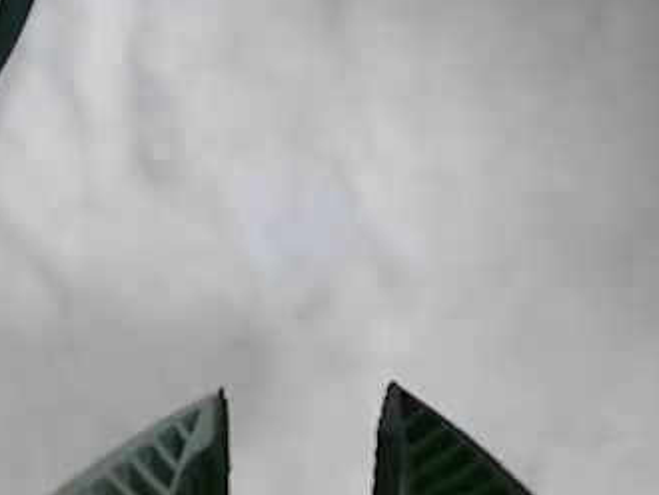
Input: depth from camera for the surface at column 454, row 366
Output: around 14.2 cm
Input: Can you estimate how far the surface at column 148, row 82 is from the surface at column 164, row 214?
Output: around 2.1 cm
Input: distance camera the surface at column 442, row 428
Output: around 12.3 cm
Input: What's the straight distance from the surface at column 122, row 306 over to the surface at column 52, row 176?
Output: around 2.4 cm
